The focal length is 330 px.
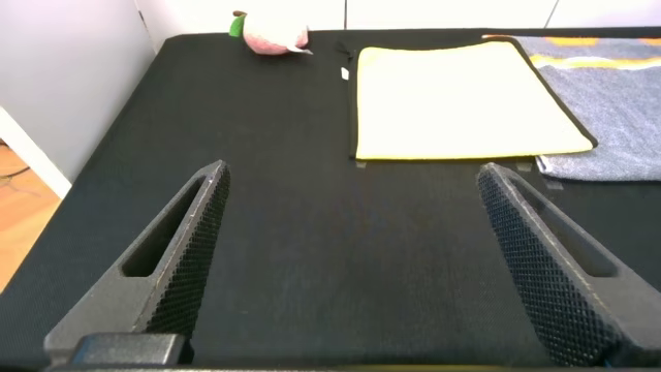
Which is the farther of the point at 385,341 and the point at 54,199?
the point at 54,199

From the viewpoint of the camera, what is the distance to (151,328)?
68 millimetres

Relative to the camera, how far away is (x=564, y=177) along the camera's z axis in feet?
1.287

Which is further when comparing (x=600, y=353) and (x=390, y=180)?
(x=390, y=180)

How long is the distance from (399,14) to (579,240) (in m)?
0.665

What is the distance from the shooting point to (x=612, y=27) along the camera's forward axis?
2.157ft

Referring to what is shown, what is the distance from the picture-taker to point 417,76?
0.532 meters

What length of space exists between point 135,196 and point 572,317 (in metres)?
0.419

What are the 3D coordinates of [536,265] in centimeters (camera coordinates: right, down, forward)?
(5.5, 2.1, 8.6)

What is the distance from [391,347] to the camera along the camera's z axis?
0.916 ft

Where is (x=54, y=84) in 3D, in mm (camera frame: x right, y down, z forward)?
(-328, -122, 401)

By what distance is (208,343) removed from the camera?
28.3 centimetres

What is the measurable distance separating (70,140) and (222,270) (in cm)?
28.1

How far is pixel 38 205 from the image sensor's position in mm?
1321

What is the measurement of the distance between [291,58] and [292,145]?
9.21 inches

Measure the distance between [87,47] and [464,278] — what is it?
563 mm

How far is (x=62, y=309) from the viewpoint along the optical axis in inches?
11.87

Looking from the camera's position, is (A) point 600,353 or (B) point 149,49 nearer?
(A) point 600,353

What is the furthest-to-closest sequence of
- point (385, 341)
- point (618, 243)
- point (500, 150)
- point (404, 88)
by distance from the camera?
point (404, 88)
point (500, 150)
point (618, 243)
point (385, 341)

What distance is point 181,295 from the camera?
8.1cm

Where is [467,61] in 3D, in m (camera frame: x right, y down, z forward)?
(0.238, -0.205, 0.551)

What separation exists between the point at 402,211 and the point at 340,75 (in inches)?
11.26

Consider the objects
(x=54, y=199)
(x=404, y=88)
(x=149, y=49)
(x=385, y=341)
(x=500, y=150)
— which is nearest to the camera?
(x=385, y=341)
